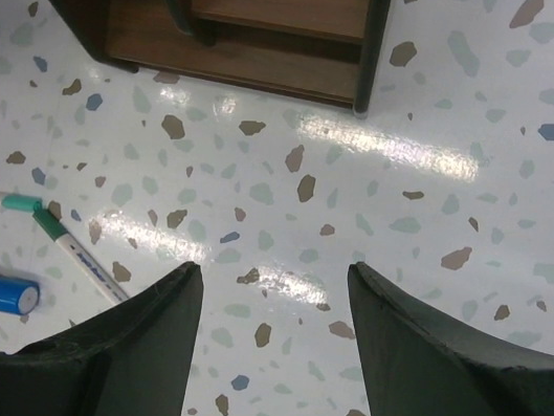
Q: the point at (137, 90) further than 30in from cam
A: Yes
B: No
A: B
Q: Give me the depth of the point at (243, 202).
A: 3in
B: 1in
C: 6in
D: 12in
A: D
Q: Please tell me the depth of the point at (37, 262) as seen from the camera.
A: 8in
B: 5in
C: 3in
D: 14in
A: D
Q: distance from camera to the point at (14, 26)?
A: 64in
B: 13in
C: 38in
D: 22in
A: B
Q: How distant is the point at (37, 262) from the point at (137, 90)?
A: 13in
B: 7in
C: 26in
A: B
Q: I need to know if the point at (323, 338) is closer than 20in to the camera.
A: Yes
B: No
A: A
